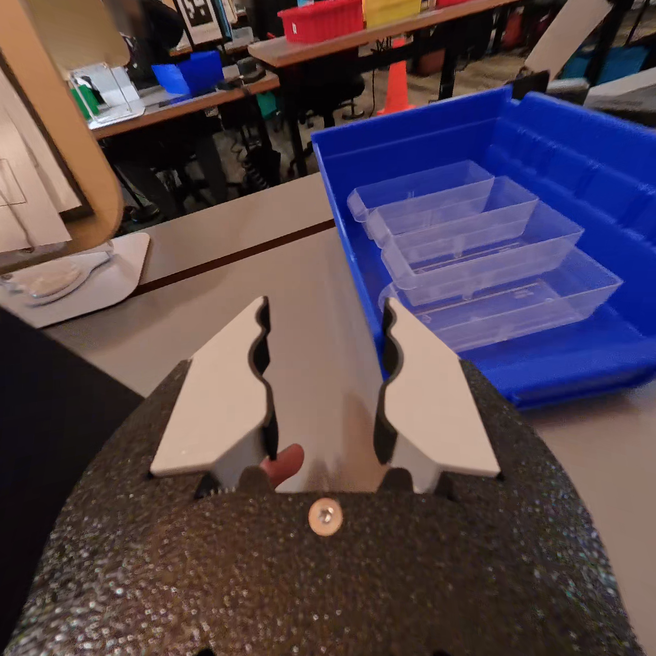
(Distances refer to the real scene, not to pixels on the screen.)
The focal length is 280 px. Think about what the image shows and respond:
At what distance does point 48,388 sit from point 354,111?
3829mm

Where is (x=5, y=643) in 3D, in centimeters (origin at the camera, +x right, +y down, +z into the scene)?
(-10.1, 9.8, 8.6)

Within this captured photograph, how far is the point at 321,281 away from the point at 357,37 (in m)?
1.47

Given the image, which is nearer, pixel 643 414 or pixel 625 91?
pixel 643 414

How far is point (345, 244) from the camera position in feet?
0.51

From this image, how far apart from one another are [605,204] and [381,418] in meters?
0.27

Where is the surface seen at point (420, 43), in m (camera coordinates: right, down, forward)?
(0.448, -1.374, 1.328)

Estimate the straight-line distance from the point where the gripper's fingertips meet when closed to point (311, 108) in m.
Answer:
2.19

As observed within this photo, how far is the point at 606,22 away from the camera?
6.091ft

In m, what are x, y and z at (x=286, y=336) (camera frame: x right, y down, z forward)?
(-0.039, 0.007, 0.255)

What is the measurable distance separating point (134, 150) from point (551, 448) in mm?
1751

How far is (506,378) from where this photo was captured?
14.3cm

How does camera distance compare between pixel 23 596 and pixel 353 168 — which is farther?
pixel 353 168

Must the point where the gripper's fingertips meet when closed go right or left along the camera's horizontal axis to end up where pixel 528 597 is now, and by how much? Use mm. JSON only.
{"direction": "right", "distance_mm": 30}

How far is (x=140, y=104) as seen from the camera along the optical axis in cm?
126.3

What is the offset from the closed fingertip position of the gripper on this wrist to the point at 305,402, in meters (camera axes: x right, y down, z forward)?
(-0.017, 0.071, 0.057)

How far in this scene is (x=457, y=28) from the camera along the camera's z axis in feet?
4.36

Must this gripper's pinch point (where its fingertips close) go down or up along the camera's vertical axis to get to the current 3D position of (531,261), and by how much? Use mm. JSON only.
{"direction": "up", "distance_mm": 41}

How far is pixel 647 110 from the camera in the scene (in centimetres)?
39.3

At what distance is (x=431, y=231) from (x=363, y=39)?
57.84 inches

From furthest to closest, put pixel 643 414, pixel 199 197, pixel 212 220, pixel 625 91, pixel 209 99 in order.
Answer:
pixel 199 197 > pixel 209 99 > pixel 625 91 > pixel 212 220 > pixel 643 414

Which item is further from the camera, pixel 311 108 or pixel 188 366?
pixel 311 108

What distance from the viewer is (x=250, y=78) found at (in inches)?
46.34

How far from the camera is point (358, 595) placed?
0.04 meters

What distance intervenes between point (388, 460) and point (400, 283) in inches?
6.88

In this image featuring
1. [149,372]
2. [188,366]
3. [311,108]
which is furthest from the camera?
[311,108]

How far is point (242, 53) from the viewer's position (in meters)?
2.52
